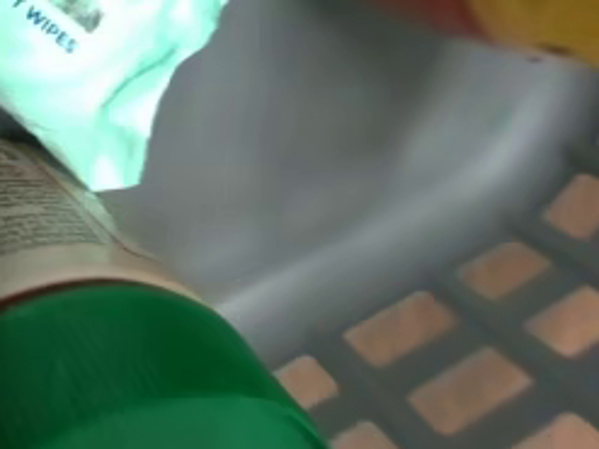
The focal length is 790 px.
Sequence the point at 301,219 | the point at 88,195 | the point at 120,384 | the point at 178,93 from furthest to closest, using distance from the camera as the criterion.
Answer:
the point at 301,219 > the point at 178,93 > the point at 88,195 > the point at 120,384

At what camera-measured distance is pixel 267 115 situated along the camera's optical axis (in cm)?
18.1

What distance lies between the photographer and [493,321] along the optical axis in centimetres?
20.7

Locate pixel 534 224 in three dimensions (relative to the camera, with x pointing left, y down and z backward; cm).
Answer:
(-6.1, 0.0, -22.8)

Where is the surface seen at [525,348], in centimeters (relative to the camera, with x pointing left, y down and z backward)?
(-5.1, 2.9, -20.1)

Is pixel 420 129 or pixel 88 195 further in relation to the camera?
pixel 420 129

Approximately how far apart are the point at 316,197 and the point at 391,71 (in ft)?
0.115

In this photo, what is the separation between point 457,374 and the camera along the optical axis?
196 millimetres

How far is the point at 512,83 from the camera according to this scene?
0.731ft

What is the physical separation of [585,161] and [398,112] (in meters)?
0.059

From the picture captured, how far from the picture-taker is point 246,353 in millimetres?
105

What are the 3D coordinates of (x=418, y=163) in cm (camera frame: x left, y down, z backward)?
(-2.9, -1.6, -21.6)

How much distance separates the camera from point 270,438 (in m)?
0.097

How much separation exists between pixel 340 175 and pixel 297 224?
16mm

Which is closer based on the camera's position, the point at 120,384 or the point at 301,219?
the point at 120,384

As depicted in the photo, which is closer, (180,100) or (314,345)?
(180,100)

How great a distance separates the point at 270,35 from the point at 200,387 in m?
0.102

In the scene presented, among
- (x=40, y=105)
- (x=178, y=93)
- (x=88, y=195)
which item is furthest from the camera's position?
(x=178, y=93)

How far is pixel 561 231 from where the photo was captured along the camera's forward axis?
0.739ft

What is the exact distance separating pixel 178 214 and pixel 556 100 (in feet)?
0.371

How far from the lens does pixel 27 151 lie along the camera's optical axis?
13.6 centimetres

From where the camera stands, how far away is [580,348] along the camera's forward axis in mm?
200

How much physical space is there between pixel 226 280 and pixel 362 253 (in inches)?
1.57
